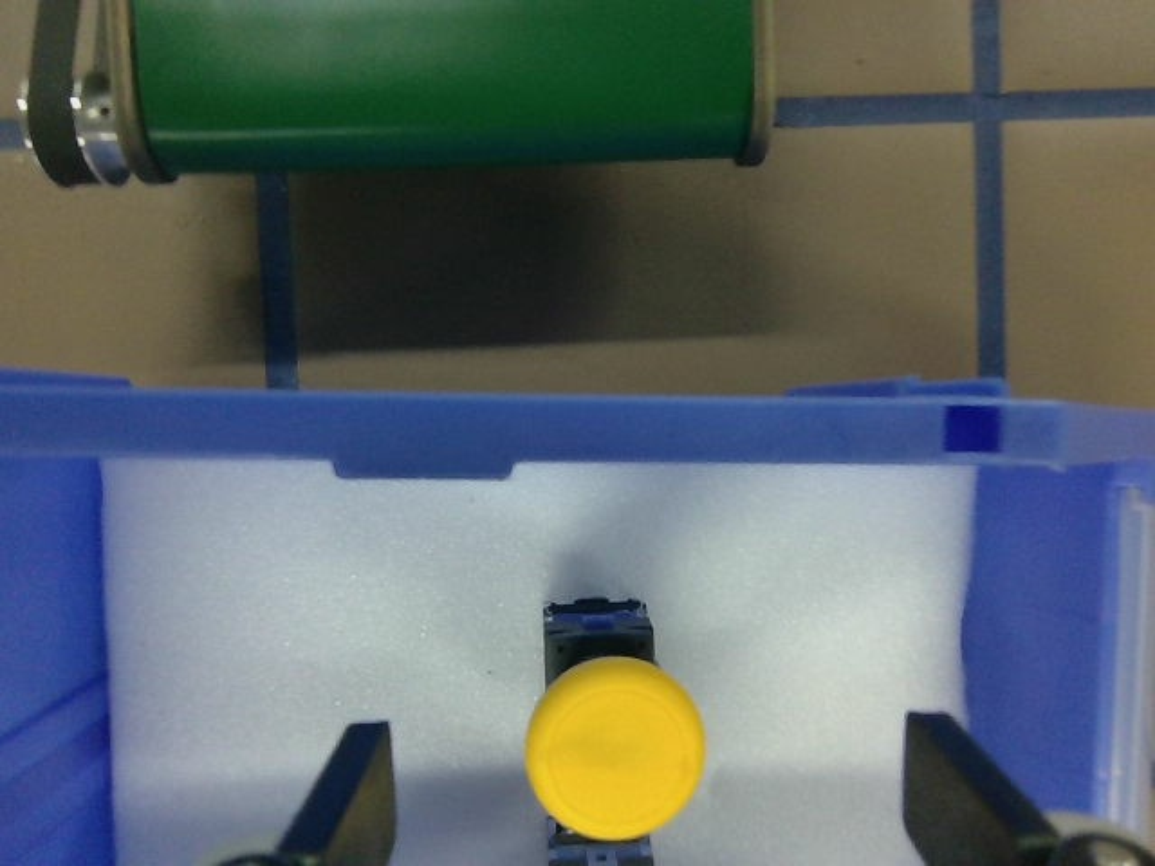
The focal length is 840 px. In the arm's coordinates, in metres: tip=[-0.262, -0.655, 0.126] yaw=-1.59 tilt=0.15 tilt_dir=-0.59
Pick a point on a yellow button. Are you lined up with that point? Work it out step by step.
Yellow button: at (616, 740)
Where the gripper would land: (623, 687)
Error right in the image ≈ -0.002 m
Error up in the image ≈ -0.012 m
Image right, in the arm's axes = (cos(yaw), sin(yaw)) = (cos(-1.59), sin(-1.59)) = (-0.019, -1.000)
Image up, in the arm's axes = (-sin(yaw), cos(yaw)) = (1.000, -0.019)
Move = error right × image right + error up × image up = -0.002 × (-0.019, -1.000) + (-0.012) × (1.000, -0.019) = (-0.012, 0.002) m
New position = tip + move = (-0.262, -0.655) + (-0.012, 0.002) = (-0.274, -0.653) m
Distance to move = √((-0.012)² + 0.002²) = 0.012 m
Lined up (within 0.02 m)? 0.012 < 0.02, so yes
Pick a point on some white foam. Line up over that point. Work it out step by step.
White foam: at (295, 603)
Where the gripper would land: (623, 687)
Error right in the image ≈ -0.092 m
Error up in the image ≈ 0.010 m
Image right, in the arm's axes = (cos(yaw), sin(yaw)) = (cos(-1.59), sin(-1.59)) = (-0.019, -1.000)
Image up, in the arm's axes = (-sin(yaw), cos(yaw)) = (1.000, -0.019)
Move = error right × image right + error up × image up = -0.092 × (-0.019, -1.000) + 0.010 × (1.000, -0.019) = (0.012, 0.092) m
New position = tip + move = (-0.262, -0.655) + (0.012, 0.092) = (-0.250, -0.563) m
Distance to move = √(0.012² + 0.092²) = 0.093 m
Already lined up (within 0.02 m)? 0.093 ≥ 0.02, so no
